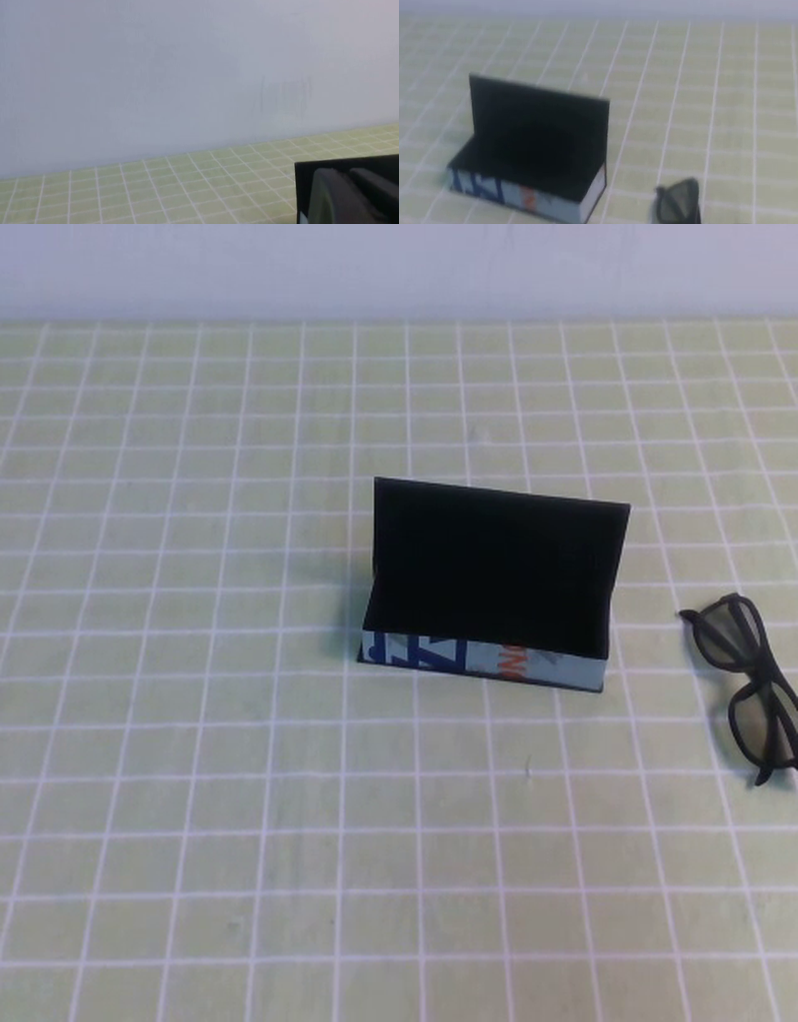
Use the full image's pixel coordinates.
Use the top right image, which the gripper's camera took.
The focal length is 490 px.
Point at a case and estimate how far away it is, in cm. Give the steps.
Position in the image: (535, 145)
Edge pixels: (472, 135), (606, 168)
Size in the image = sqrt((606 - 472)^2 + (168 - 135)^2) = 138 px
Physical size: about 15.8 cm
Distance = focal length * physical size / size in the image = 490 * 15.8 / 138 = 56.1 cm
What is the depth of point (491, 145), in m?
0.545
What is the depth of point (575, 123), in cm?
49.2
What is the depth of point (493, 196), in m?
0.529
